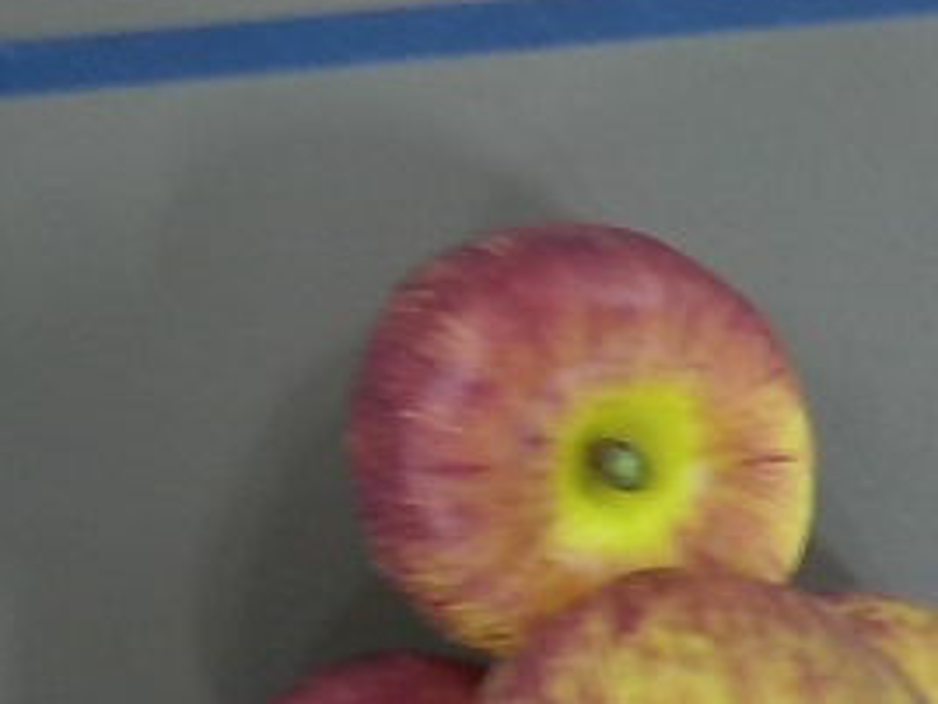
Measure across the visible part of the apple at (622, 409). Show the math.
Actual span ≈ 6.6 cm
Edge pixels: (355, 479), (788, 366)
Span in pixels = √((788 − 355)² + (479 − 366)²) = 448 px
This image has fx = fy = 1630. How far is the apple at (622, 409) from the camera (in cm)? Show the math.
Depth = focal length × actual span ÷ span in pixels = 1630 × 6.6 ÷ 448 = 24.0 cm
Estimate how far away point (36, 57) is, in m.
0.28
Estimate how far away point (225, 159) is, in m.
0.29
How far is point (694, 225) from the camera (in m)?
0.30
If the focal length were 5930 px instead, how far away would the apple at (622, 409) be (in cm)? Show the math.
Depth = focal length × actual span ÷ span in pixels = 5930 × 6.6 ÷ 448 = 87.4 cm
